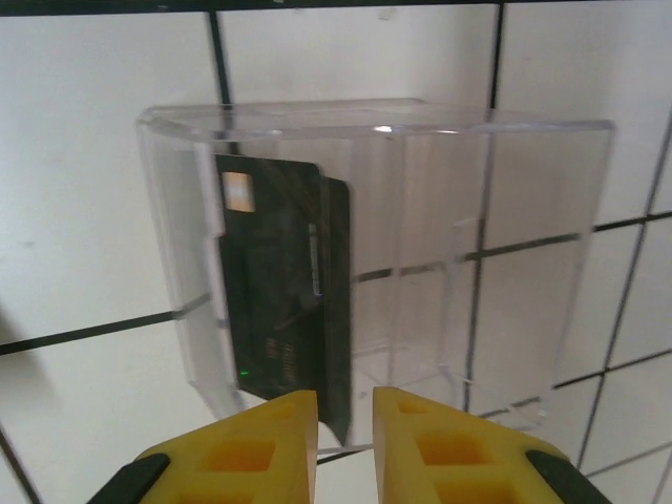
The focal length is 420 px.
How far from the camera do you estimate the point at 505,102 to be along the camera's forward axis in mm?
161

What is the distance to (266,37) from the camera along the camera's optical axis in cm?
12.8

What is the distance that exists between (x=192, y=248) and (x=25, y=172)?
0.174 feet

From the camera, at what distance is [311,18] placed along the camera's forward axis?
0.13 meters

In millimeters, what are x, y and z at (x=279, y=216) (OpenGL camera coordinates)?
(-15, 11, -112)

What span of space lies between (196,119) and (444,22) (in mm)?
90

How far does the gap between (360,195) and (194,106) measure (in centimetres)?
6.5

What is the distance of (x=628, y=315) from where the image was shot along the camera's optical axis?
0.24m

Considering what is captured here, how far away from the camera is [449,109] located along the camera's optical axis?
0.502 ft

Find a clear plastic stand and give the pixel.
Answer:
[515,210]

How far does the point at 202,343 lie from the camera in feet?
0.52

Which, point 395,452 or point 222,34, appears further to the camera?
point 222,34

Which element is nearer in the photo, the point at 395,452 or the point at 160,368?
the point at 395,452

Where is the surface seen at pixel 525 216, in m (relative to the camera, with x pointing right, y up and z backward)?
(0.086, 0.018, -0.186)

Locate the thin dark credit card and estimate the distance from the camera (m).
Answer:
(278,295), 0.120 m

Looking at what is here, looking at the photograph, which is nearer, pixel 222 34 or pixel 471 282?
pixel 222 34

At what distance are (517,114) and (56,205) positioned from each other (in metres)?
0.17

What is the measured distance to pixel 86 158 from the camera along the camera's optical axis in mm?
126

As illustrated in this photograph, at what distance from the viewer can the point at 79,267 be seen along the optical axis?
137mm
